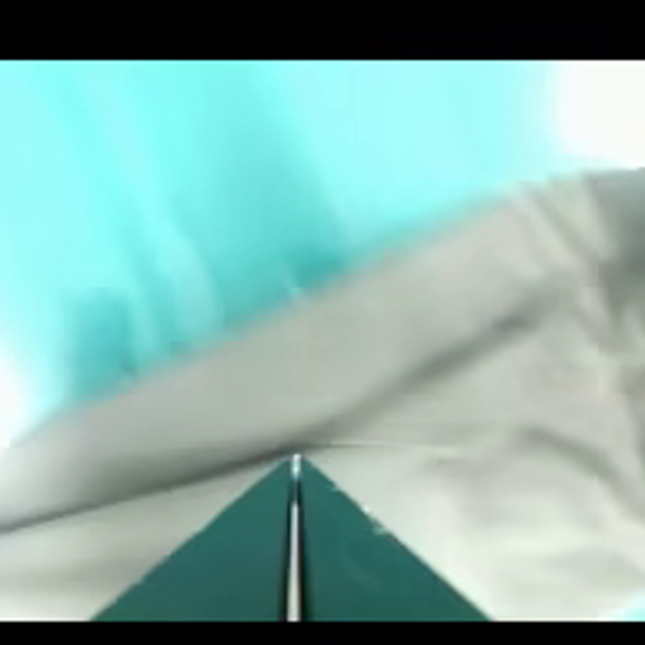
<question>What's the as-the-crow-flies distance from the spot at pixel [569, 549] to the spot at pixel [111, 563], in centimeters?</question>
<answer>17.9 cm</answer>
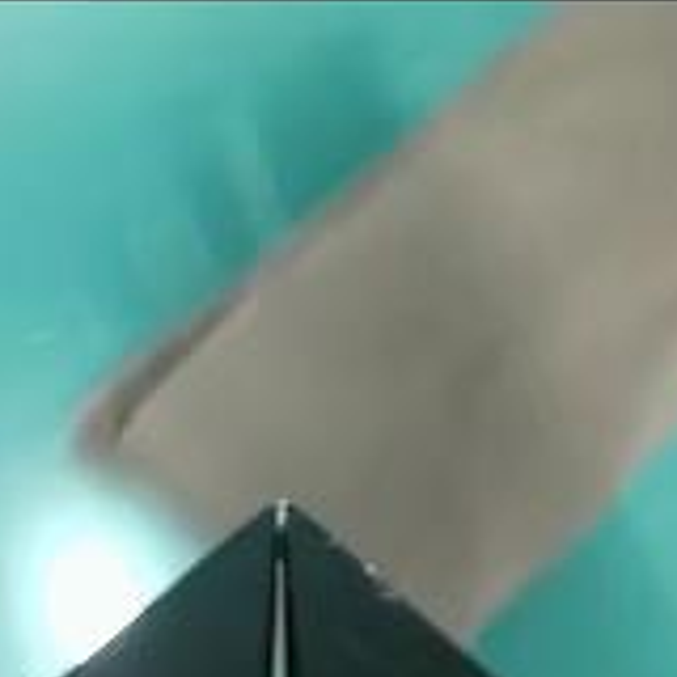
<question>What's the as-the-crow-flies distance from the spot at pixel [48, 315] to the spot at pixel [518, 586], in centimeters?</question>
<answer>23.5 cm</answer>
